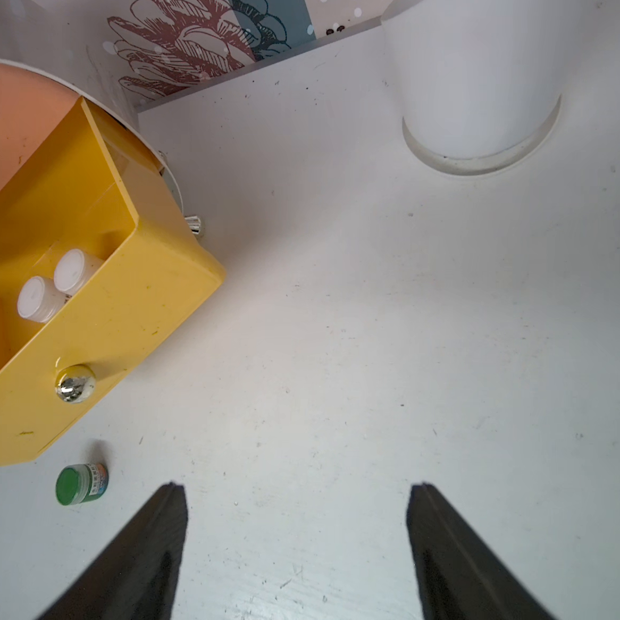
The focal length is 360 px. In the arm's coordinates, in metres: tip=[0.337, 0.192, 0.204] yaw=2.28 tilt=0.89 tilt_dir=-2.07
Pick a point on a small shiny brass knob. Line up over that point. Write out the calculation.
Small shiny brass knob: pixel (76, 382)
Where the gripper would land: (401, 462)
Offset right in the image ≈ -0.175 m
Offset up in the image ≈ 0.043 m
Image right, in the arm's axes = (cos(yaw), sin(yaw)) = (cos(2.28), sin(2.28)) = (-0.651, 0.759)
Image up, in the arm's axes = (-sin(yaw), cos(yaw)) = (-0.759, -0.651)
Move = offset right · image right + offset up · image up = -0.175 · (-0.651, 0.759) + 0.043 · (-0.759, -0.651) = (0.081, -0.161) m
Goal = tip + move = (0.337, 0.192) + (0.081, -0.161) = (0.418, 0.031) m
Length of the move = √(0.081² + (-0.161)²) = 0.180 m
Lined up before moving (within 0.02 m)? 0.180 ≥ 0.02, so no
